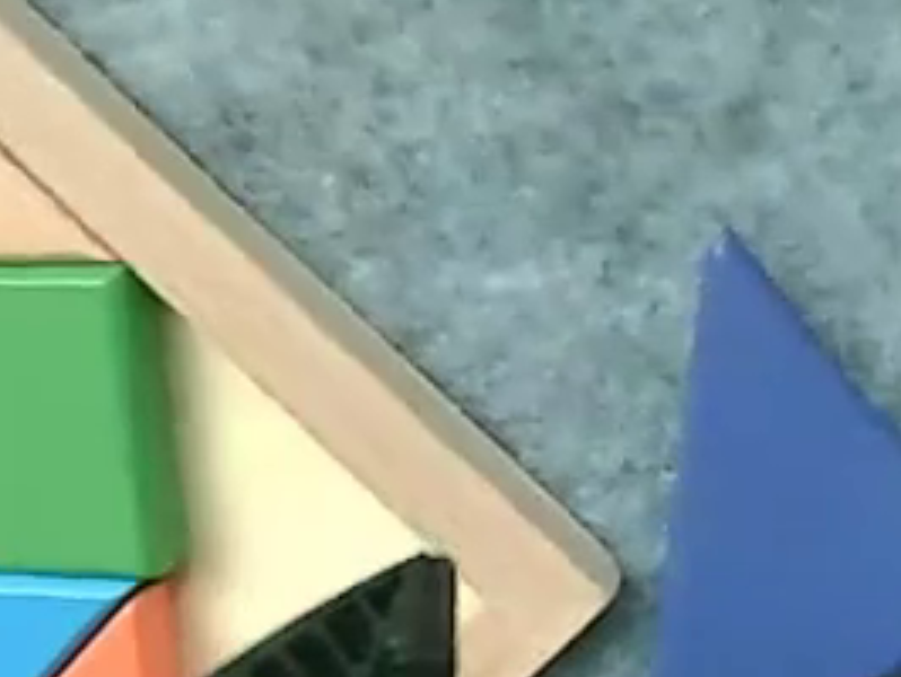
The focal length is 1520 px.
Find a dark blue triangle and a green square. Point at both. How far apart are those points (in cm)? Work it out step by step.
Dark blue triangle: at (828, 566), depth ≈ 14.8 cm
Green square: at (8, 384), depth ≈ 16.4 cm
Gap across the image ≈ 8.7 cm
Depth gap = 16.4 − 14.8 = 1.6 cm
Distance = √(gap across the image² + depth gap²) = √(8.7² + 1.6²) = 8.8 cm
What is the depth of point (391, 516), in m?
0.164
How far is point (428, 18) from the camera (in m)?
0.153
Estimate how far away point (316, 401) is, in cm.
15.9
